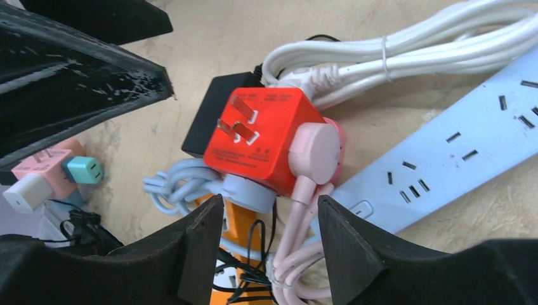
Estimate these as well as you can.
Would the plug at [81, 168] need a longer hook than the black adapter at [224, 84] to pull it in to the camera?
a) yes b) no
a

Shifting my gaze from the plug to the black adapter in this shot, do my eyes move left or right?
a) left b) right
b

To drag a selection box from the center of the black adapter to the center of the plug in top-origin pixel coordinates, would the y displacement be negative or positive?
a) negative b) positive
b

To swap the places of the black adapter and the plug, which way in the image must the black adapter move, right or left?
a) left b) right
a

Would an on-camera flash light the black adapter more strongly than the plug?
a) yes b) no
a

